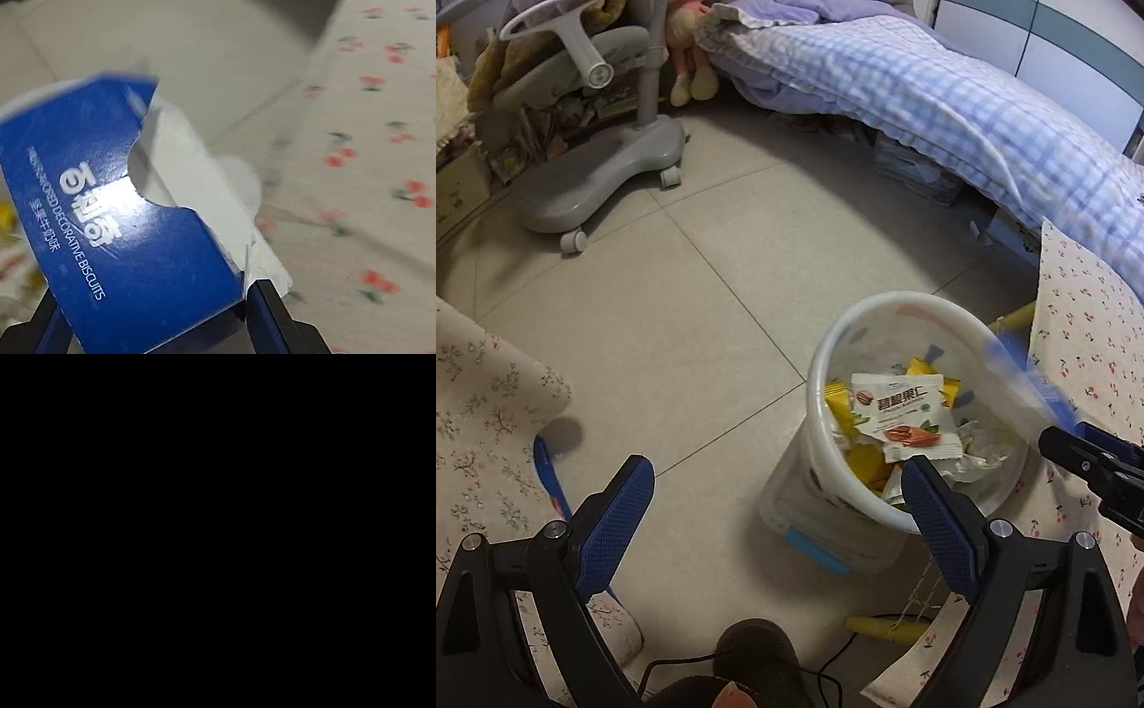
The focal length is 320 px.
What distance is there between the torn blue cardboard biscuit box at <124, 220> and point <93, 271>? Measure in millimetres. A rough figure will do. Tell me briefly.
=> It comes to 17 mm.
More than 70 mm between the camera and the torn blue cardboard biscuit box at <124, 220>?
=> Yep
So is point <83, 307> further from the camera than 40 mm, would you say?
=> Yep
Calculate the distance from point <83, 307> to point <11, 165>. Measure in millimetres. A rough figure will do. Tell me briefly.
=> That's roughly 50 mm.
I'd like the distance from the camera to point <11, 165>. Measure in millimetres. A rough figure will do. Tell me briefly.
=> 101 mm or so.
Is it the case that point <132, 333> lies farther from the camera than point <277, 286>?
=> Nope
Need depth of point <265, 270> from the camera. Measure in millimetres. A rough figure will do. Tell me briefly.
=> 117 mm or so.
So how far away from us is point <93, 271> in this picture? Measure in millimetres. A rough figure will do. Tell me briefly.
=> Roughly 95 mm.
